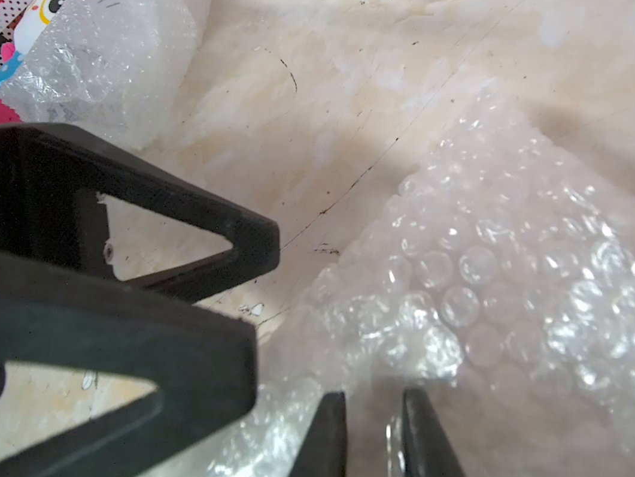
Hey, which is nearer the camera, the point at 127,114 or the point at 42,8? The point at 127,114.
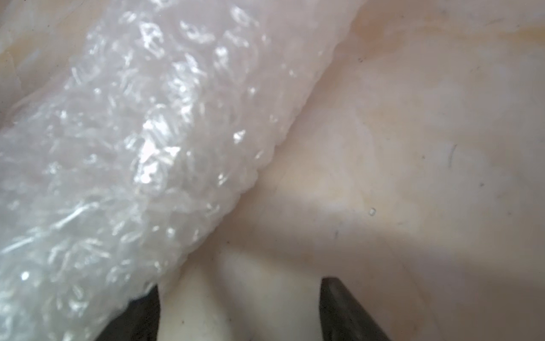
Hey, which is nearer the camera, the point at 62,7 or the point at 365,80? The point at 365,80.
